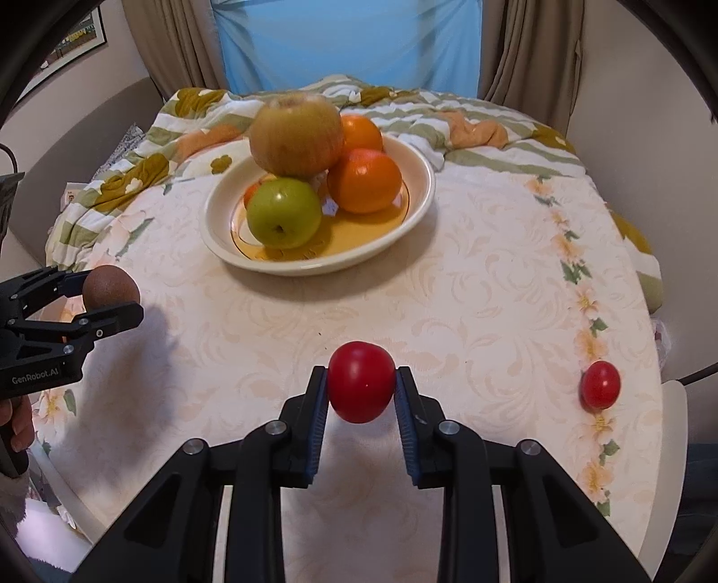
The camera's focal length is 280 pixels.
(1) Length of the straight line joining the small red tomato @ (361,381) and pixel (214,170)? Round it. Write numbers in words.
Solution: seventy-four centimetres
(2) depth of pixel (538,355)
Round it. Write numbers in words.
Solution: sixteen centimetres
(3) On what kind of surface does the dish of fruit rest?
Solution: The dish of fruit rests on a table covered with a light tablecloth.
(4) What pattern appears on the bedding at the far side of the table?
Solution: The bedding has stripes with a floral or leaf design.
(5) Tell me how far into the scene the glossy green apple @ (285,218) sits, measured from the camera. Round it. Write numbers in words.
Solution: seventeen centimetres
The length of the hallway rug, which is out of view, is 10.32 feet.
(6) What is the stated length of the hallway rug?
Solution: The stated length of the hallway rug is 10.32 feet.
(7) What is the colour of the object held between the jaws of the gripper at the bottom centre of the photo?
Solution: The object held between those jaws is red.
